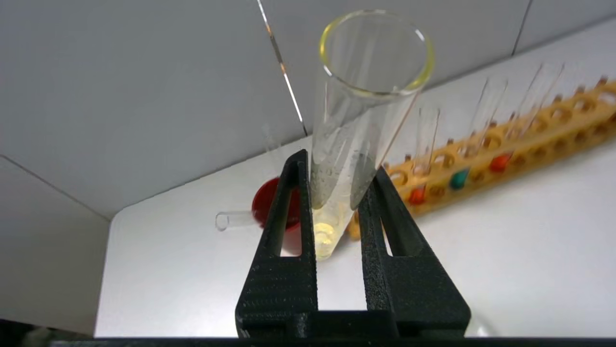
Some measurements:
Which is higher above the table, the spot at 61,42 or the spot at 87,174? the spot at 61,42
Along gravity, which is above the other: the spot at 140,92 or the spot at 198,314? the spot at 140,92
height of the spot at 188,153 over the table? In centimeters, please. 6.3 centimeters
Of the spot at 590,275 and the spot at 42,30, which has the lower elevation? the spot at 590,275
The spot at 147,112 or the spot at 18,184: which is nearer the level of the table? the spot at 18,184
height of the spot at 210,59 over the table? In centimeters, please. 19.9 centimeters
